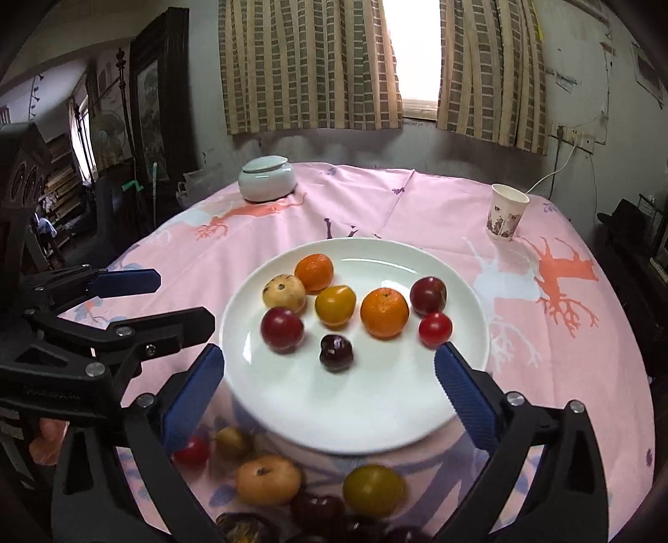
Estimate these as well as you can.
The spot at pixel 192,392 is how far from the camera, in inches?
About 3.0 in
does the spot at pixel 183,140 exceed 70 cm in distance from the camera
Yep
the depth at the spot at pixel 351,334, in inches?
About 9.7 in
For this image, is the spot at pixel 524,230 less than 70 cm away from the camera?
Yep
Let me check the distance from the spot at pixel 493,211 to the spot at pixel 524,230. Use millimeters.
About 101 mm
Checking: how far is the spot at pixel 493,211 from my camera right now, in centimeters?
About 35.7 cm
